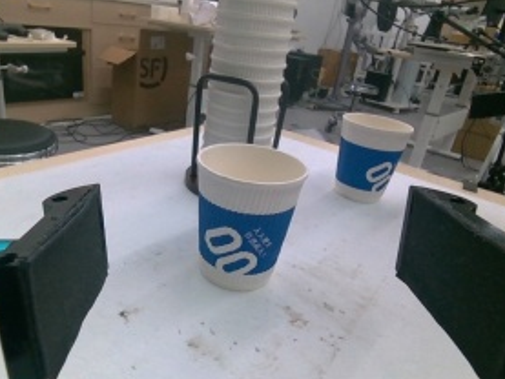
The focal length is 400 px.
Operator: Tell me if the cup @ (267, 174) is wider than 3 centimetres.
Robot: Yes.
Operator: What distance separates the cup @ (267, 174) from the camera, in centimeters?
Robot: Approximately 30.2 centimetres.
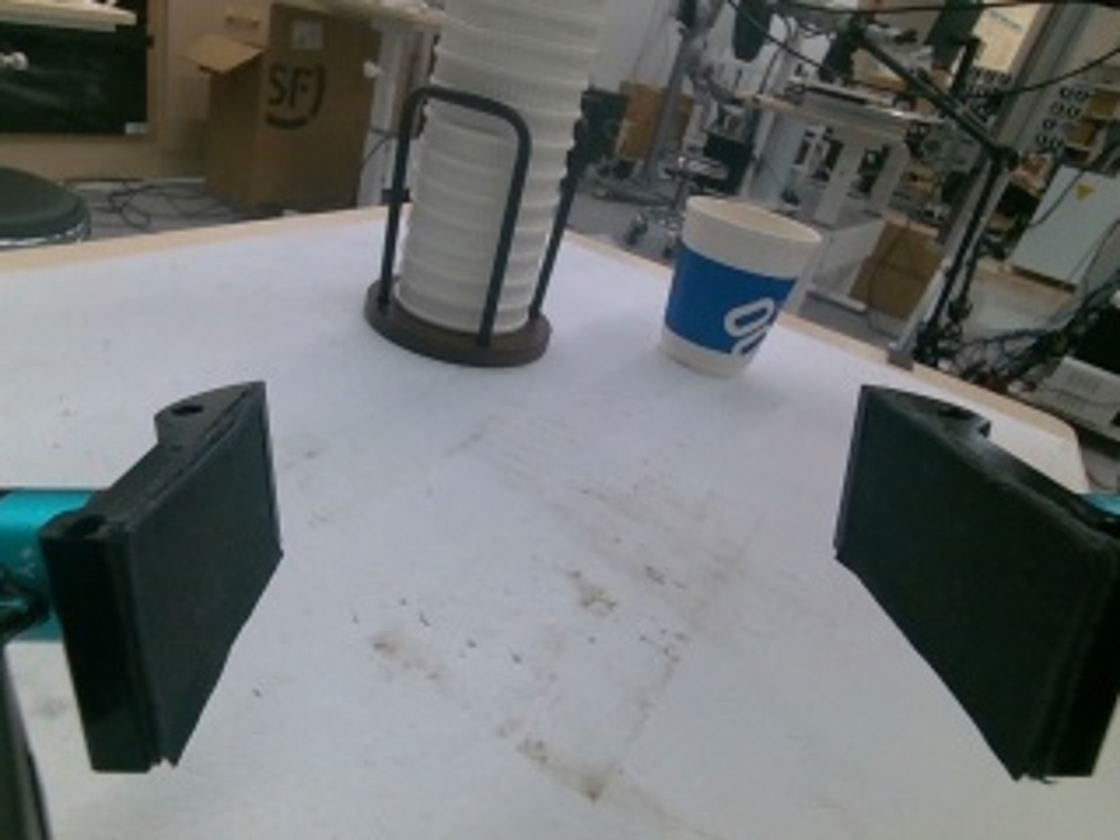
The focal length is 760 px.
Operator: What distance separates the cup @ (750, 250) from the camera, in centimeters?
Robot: Approximately 42.0 centimetres.
